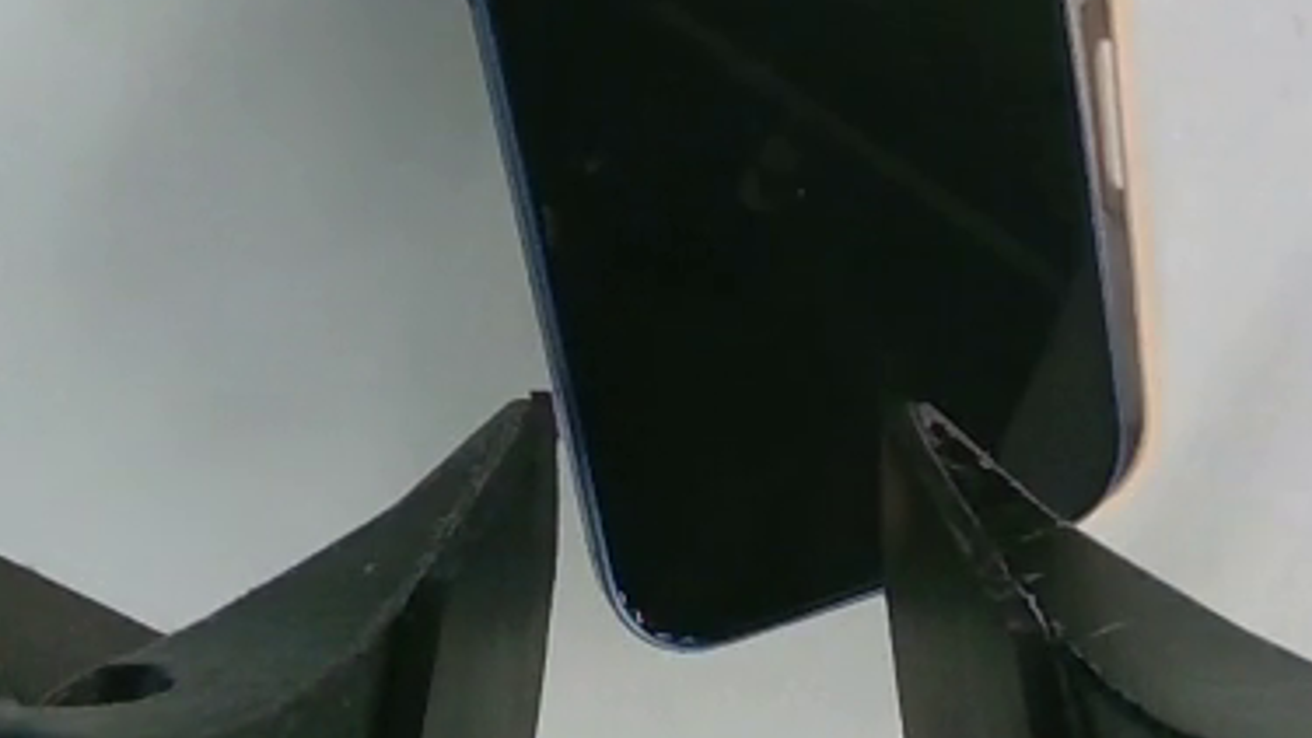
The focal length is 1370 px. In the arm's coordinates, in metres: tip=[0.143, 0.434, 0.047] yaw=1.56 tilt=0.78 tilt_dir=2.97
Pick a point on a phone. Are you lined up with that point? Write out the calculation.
Phone: pixel (788, 12)
Spot straight below the gripper: (702, 410)
Gap right in the image ≈ 0.011 m
Gap up in the image ≈ 0.046 m
Image right, in the arm's axes = (cos(yaw), sin(yaw)) = (cos(1.56), sin(1.56)) = (0.011, 1.000)
Image up, in the arm's axes = (-sin(yaw), cos(yaw)) = (-1.000, 0.011)
Move = gap right * image right + gap up * image up = 0.011 * (0.011, 1.000) + 0.046 * (-1.000, 0.011) = (-0.046, 0.012) m
Goal = tip + move = (0.143, 0.434) + (-0.046, 0.012) = (0.097, 0.446) m
Distance to move = sqrt((-0.046)^2 + 0.012^2) = 0.048 m
Lined up (within 0.02 m)? 0.048 >= 0.02, so no
